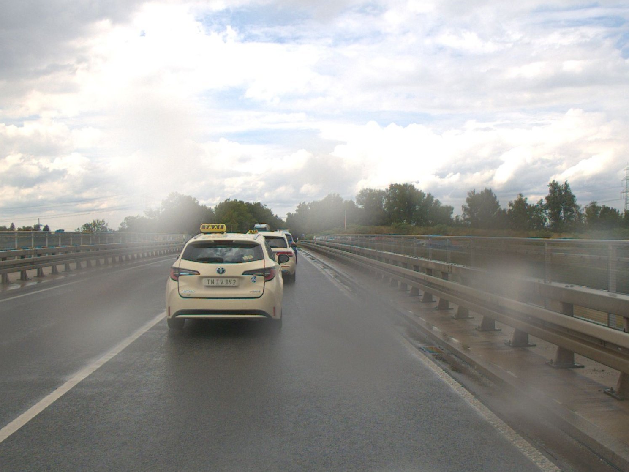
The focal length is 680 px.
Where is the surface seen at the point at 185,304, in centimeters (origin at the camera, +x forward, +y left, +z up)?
(944, 179, -91)

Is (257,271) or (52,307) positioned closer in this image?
(257,271)

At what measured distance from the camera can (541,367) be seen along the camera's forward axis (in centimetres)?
731

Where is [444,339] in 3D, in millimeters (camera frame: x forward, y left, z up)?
(9497, -1791, -1359)

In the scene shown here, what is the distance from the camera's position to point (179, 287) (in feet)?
31.2

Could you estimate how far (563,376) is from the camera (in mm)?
6865

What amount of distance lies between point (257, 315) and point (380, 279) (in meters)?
10.7

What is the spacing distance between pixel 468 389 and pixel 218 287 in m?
4.14

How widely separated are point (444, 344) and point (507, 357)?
4.53 feet

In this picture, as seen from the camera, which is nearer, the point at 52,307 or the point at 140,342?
the point at 140,342

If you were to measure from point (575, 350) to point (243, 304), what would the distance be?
4461 millimetres

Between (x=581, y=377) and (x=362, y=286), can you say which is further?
(x=362, y=286)

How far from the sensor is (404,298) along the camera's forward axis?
14770mm

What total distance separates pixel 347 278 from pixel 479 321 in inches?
459

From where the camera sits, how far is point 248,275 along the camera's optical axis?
31.3ft

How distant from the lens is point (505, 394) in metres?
6.58

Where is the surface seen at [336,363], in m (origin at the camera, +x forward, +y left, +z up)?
(8.01, -0.26, -1.42)

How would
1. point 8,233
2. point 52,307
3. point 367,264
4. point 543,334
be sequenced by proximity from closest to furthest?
1. point 543,334
2. point 52,307
3. point 367,264
4. point 8,233

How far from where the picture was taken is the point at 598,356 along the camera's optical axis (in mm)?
6025

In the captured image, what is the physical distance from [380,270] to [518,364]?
35.4 feet

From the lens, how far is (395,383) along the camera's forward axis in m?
6.88

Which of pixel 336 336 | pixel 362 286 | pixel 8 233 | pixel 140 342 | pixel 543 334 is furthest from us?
pixel 8 233

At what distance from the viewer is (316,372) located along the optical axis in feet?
24.1
